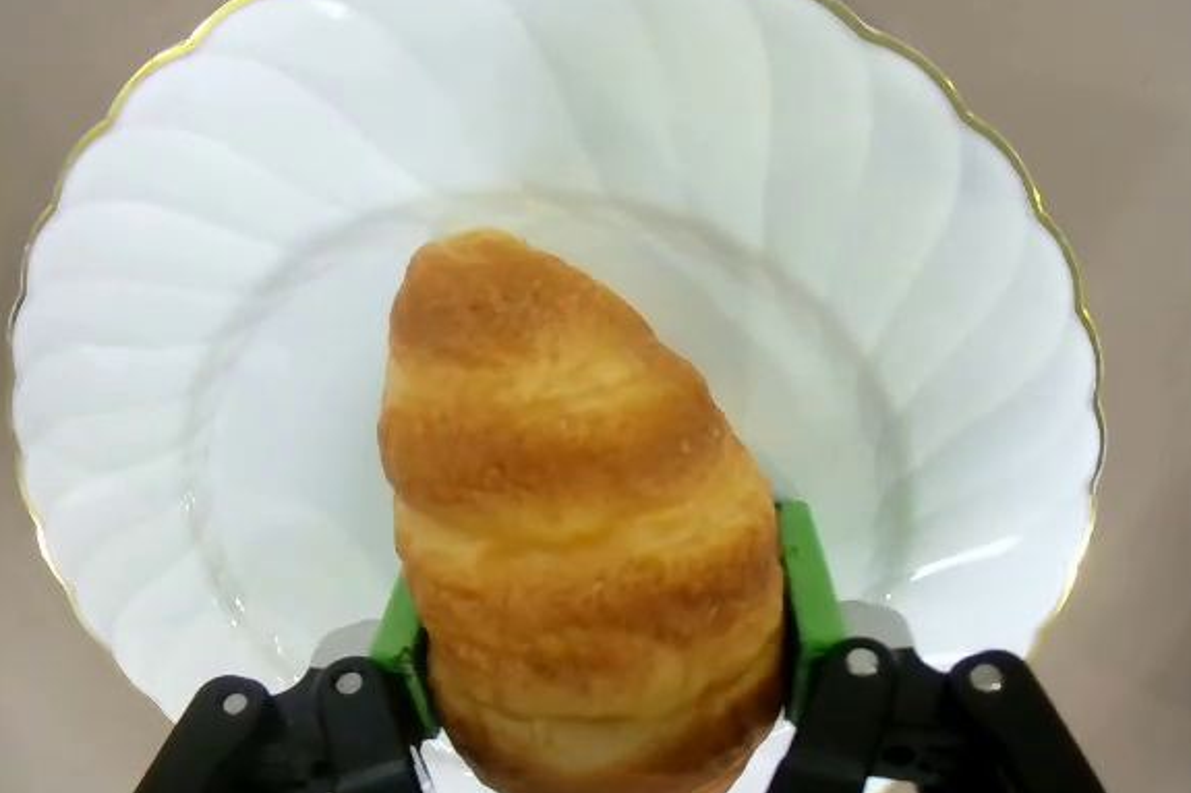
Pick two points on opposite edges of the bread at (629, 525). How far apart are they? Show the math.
Physical span ≈ 5.4 cm
Edge pixels: (400, 562), (772, 503)
Apparent span = sqrt((772 - 400)^2 + (562 - 503)^2) = 377 px
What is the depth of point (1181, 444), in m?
0.129
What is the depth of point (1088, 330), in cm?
10.5
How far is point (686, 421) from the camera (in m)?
0.099
